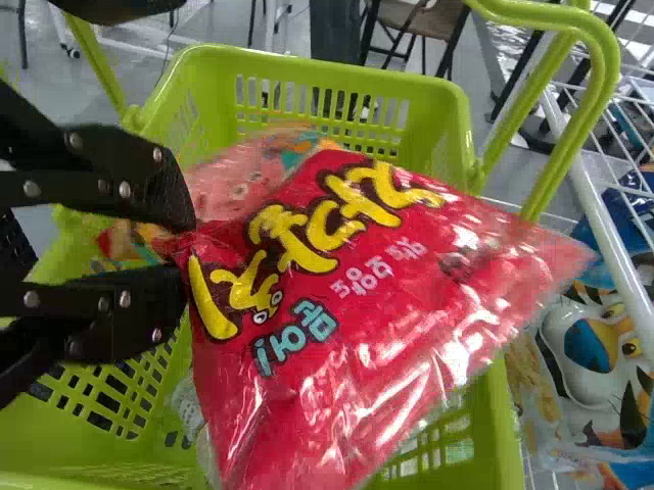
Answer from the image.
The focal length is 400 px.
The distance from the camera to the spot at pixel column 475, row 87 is 256.6 cm.
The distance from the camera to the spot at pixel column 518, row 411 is 44.9 cm.
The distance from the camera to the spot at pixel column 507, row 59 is 294.6 cm.
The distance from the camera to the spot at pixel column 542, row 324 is 43.1 cm.
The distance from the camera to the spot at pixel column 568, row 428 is 37.7 cm.
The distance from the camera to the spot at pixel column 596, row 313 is 38.4 cm.
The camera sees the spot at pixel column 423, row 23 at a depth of 186.3 cm.
